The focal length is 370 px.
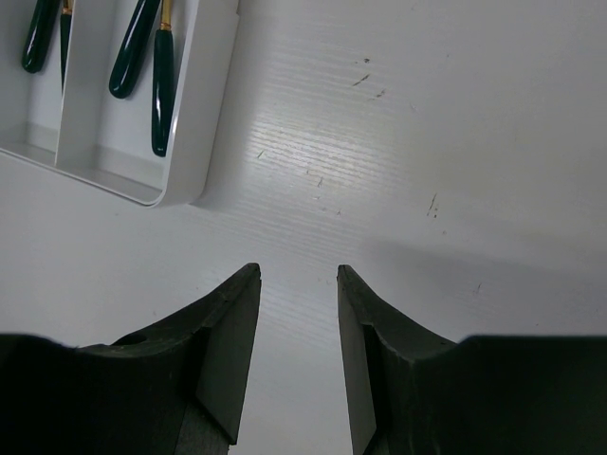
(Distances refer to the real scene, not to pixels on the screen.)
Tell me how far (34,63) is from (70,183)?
9.8 cm

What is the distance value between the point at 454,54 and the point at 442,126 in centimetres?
4.0

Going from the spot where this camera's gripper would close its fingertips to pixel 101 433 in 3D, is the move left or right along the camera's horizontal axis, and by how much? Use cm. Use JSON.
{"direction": "left", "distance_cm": 2.0}

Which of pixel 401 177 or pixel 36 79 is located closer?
pixel 401 177

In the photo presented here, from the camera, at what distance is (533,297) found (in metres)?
0.206

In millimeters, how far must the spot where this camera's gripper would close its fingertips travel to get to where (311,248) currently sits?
101

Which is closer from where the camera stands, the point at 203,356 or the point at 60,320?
the point at 203,356

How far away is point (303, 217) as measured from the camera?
0.249 metres

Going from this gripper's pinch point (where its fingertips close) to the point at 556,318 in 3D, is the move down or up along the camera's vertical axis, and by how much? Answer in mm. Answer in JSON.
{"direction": "down", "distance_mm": 33}

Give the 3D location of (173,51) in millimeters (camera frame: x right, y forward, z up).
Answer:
(-97, 258, 121)

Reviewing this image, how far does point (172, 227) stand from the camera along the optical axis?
11.34 inches

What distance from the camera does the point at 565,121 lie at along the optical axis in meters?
0.191

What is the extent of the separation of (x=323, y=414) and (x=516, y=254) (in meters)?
0.168

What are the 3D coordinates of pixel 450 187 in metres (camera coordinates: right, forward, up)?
(0.080, 0.215, 0.022)

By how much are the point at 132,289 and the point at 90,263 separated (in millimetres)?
50

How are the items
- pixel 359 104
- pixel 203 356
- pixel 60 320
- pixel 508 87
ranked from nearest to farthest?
pixel 203 356, pixel 508 87, pixel 359 104, pixel 60 320

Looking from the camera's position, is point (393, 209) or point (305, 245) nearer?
point (393, 209)

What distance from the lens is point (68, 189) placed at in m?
0.322

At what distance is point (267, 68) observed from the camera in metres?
0.245

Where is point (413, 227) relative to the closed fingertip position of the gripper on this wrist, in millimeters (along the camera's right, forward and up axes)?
(67, 76, 18)

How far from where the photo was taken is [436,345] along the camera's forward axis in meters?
0.072

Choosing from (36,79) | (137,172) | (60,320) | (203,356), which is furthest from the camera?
(60,320)

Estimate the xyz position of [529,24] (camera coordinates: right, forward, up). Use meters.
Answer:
(0.114, 0.192, 0.105)

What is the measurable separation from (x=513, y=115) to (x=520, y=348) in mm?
202

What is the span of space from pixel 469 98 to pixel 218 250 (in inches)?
7.63

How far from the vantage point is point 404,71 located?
0.216 metres

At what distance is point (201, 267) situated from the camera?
283 mm
